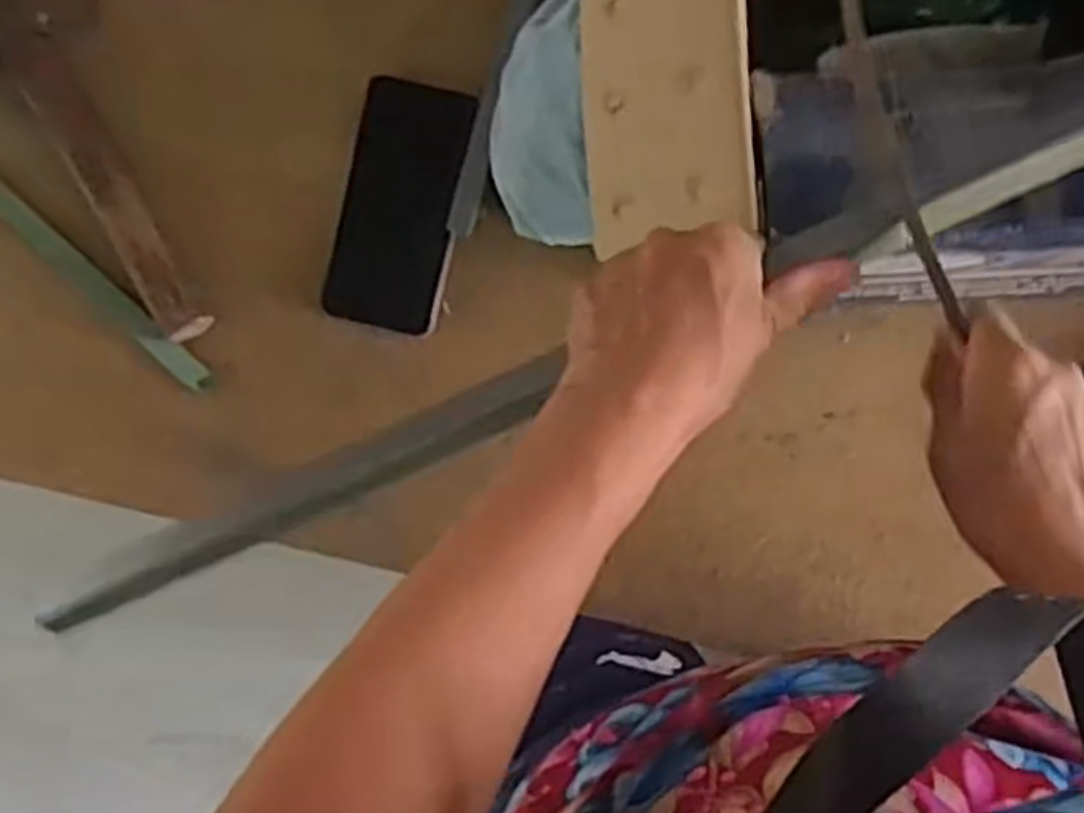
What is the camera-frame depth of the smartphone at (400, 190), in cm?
71.2
